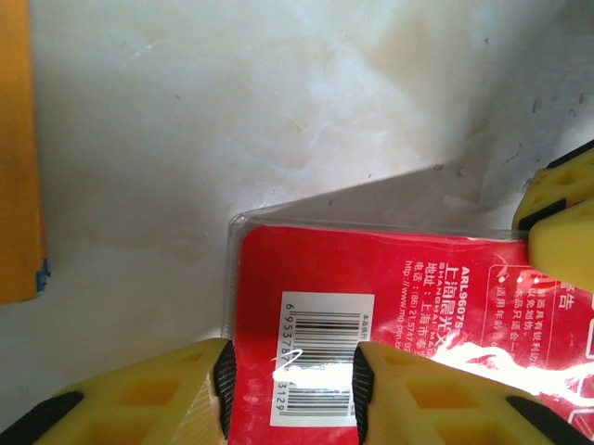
**Question:** vector from the fingertips to the barcode label, camera axes (x right, y down, z forward), in cm?
**Answer:** (1.0, 0.4, 1.1)

